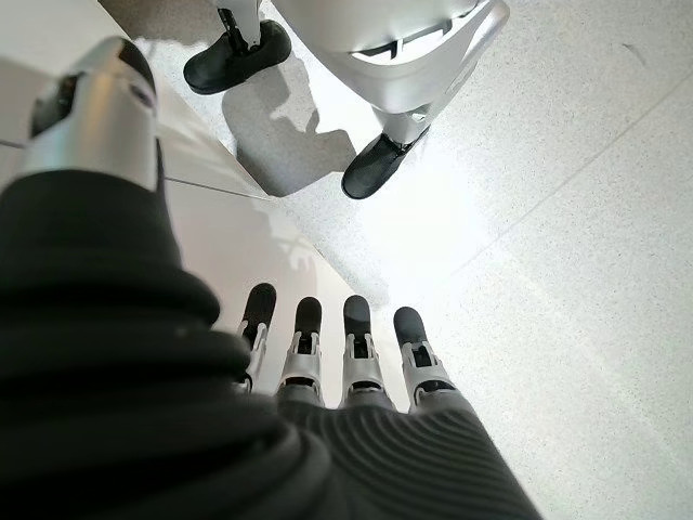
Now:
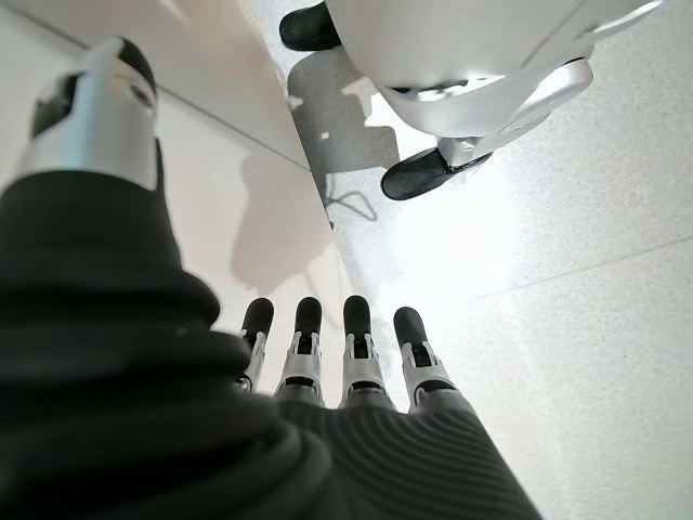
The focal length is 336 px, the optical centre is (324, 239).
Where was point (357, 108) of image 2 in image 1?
[292, 128]
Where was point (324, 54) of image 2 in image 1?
[239, 89]
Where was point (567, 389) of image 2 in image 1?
[585, 307]
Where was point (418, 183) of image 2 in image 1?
[376, 174]
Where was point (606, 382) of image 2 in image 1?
[615, 287]
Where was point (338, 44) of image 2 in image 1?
[249, 75]
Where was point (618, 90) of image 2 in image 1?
[514, 28]
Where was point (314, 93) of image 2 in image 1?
[245, 128]
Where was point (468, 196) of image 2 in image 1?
[425, 169]
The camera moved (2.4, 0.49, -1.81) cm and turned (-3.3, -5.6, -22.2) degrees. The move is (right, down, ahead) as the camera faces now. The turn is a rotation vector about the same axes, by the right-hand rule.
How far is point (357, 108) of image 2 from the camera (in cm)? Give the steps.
Same point in image 1: (292, 128)
Lens distortion: small
With the camera's turn undone = (292, 128) rotated by (3.3, 5.6, 22.2) degrees = (373, 109)
Shift in x = 373 - 357 = 16 px
Pixels from centre = 373 - 324 = 49 px
Depth = (focal length * move right - pixels from centre * move ahead) / shift = (336 * 2.4 - 49 * (-1.81)) / 16 = (806.4 - (-88.69)) / 16 = 895.09 / 16 = 55.9 cm
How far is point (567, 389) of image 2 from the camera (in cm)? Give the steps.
Same point in image 1: (585, 307)
Lens distortion: too large to triangulate
Depth by eye ~ 55.4 cm
